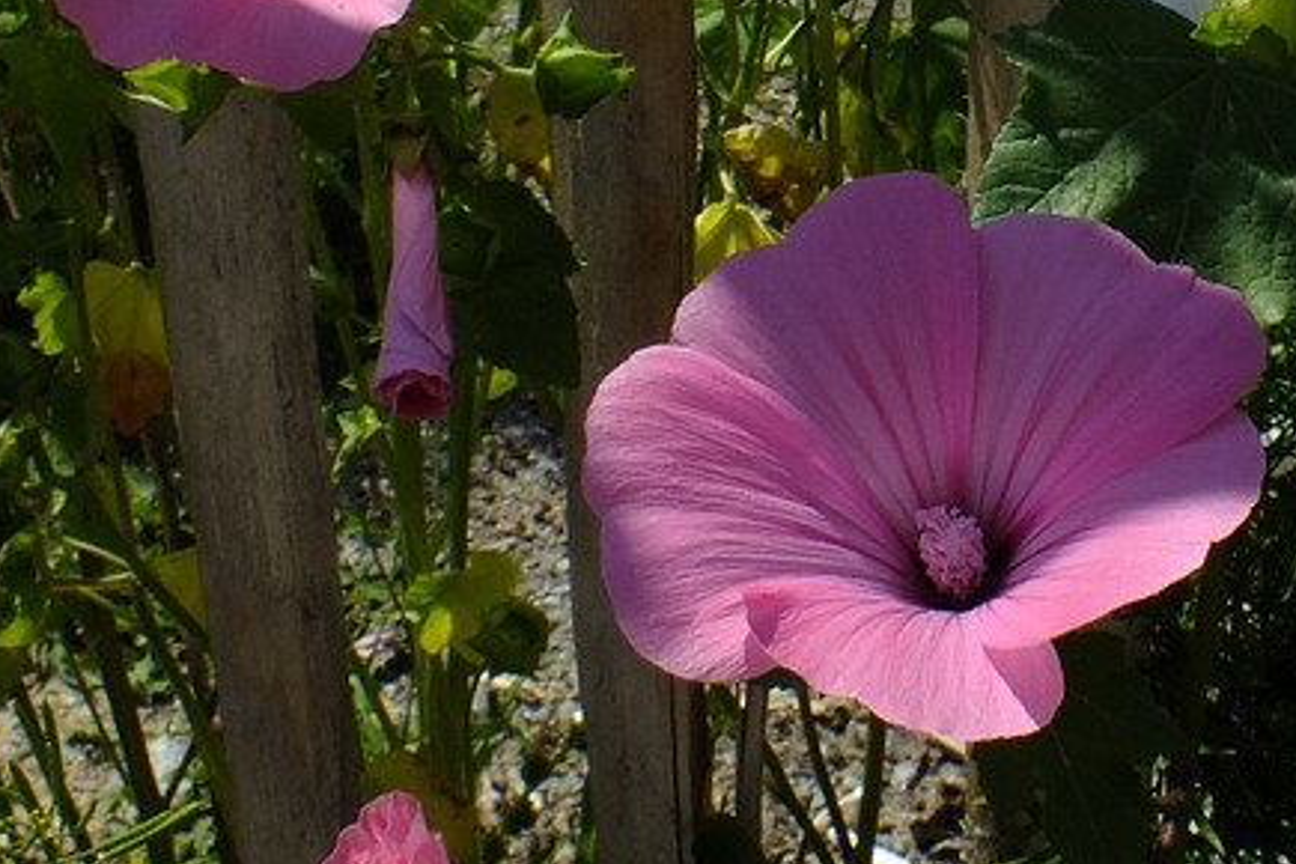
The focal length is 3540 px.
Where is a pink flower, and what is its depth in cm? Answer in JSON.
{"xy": [922, 460], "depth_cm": 44.1}
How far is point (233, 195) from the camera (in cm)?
52.1
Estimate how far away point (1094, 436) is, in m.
0.426
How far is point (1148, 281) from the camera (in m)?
0.423
